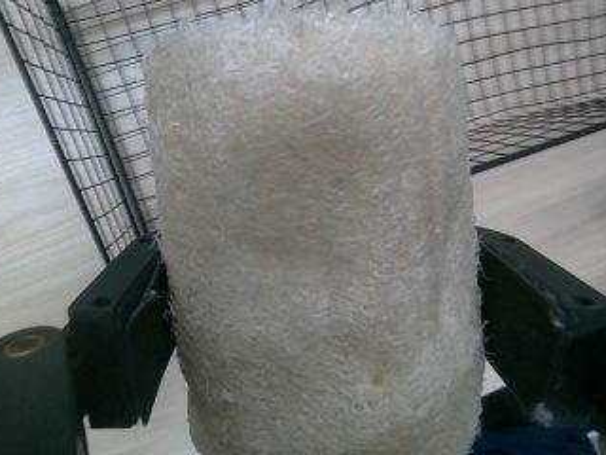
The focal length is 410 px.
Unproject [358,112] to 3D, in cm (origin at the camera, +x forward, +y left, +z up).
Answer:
(6.1, -0.8, 1.7)

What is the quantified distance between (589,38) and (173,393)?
0.38 meters

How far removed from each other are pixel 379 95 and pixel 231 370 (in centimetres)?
5.2

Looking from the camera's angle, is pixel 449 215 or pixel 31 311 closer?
pixel 449 215

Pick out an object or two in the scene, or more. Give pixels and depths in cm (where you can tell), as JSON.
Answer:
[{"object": "wire basket", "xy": [544, 76]}, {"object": "cream loofah sponge", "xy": [317, 228], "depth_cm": 6.5}]

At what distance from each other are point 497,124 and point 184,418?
296 millimetres

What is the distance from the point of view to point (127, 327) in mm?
67

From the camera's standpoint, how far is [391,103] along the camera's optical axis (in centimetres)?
6.2

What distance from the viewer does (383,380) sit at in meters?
0.07

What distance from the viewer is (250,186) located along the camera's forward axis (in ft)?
0.21

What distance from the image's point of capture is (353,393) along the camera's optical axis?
0.228 ft

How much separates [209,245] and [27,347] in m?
0.03

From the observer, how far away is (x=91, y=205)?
23.8cm

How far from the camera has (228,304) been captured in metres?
0.07

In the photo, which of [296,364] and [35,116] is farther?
[35,116]

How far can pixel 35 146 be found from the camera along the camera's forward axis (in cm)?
22.5

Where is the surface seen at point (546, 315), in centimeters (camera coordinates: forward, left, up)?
(7.1, -4.1, -1.5)
